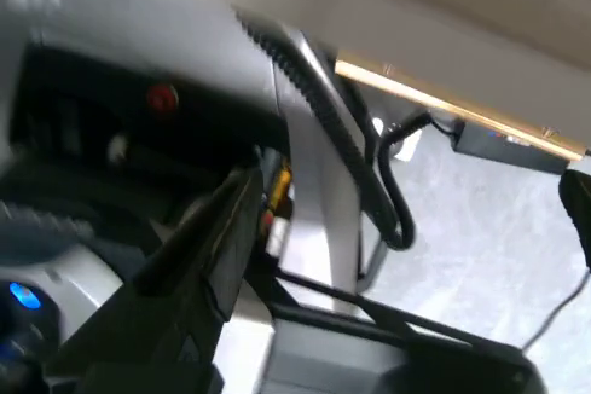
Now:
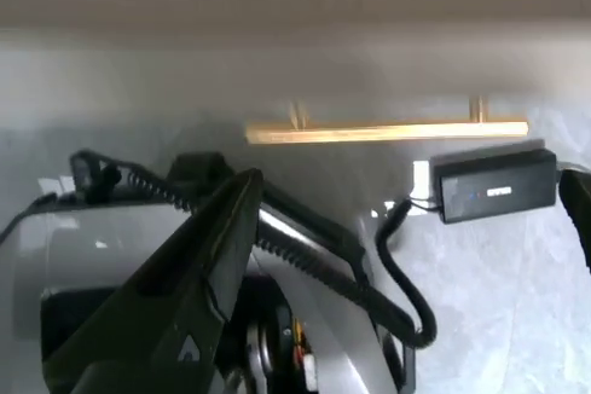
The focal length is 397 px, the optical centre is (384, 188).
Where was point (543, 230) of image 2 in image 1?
[537, 196]
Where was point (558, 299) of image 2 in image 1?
[520, 266]
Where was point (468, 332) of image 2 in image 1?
[426, 265]
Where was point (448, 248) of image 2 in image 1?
[444, 179]
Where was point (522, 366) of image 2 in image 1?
[459, 314]
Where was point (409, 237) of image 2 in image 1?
[412, 152]
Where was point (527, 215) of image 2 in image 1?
[531, 176]
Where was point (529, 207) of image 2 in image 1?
[538, 169]
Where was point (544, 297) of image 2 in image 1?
[508, 260]
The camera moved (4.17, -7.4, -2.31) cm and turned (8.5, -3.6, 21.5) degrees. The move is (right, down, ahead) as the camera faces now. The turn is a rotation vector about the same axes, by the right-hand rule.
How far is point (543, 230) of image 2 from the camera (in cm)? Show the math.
Match in image 1: (537, 196)
Lens distortion: small
Without the rotation = (537, 196) rotated by (-8.5, 3.6, -21.5) degrees = (569, 192)
Parallax in y = 192 − 230 = -38 px
Pixels from centre = 192 − 188 = 4 px
Depth = (focal length × move down − pixels from centre × move ahead) / parallax = (397 × (-7.4) − 4 × (-2.31)) / (-38) = (-2937.8 − (-9.24)) / (-38) = -2928.56 / (-38) = 77.1 cm
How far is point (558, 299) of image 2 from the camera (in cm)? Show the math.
Match in image 1: (520, 266)
Lens distortion: small
Without the rotation = (520, 266) rotated by (-8.5, 3.6, -21.5) degrees = (585, 266)
Parallax in y = 266 − 299 = -33 px
Pixels from centre = 266 − 188 = 78 px
Depth = (focal length × move down − pixels from centre × move ahead) / parallax = (397 × (-7.4) − 78 × (-2.31)) / (-33) = (-2937.8 − (-180.18)) / (-33) = -2757.62 / (-33) = 83.6 cm
